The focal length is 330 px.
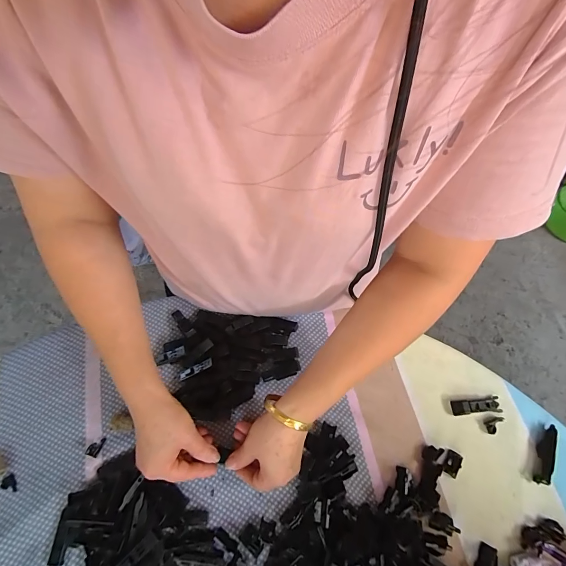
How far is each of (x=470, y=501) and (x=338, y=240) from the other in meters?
0.380

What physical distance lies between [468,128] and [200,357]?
0.372 m

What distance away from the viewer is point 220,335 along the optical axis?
0.441m

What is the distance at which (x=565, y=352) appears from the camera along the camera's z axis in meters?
1.377

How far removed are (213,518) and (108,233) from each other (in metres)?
0.334

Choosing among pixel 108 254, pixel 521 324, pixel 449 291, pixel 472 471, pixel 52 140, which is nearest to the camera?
pixel 52 140

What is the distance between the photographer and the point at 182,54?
167mm

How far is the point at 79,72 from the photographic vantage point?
0.174 metres

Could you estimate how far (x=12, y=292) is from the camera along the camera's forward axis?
1304 millimetres

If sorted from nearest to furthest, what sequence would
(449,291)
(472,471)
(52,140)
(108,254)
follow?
(52,140) → (449,291) → (108,254) → (472,471)

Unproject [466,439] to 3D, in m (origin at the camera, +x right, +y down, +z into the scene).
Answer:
(0.233, 0.198, 0.422)

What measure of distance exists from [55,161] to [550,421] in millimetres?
618

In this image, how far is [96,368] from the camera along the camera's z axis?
1.423 feet

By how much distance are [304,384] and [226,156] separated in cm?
23.0

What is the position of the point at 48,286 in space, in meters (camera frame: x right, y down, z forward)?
(-0.939, 0.012, 1.330)

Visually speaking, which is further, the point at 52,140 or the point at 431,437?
the point at 431,437

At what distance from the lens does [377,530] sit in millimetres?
366

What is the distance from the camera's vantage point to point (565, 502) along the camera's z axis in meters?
0.408

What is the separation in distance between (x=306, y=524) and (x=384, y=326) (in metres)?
0.242

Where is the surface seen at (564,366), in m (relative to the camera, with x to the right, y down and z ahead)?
(1.142, 0.338, 1.349)

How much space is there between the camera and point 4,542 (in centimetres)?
35.7

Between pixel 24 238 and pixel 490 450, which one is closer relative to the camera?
pixel 490 450

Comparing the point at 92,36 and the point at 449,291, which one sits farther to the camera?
the point at 449,291
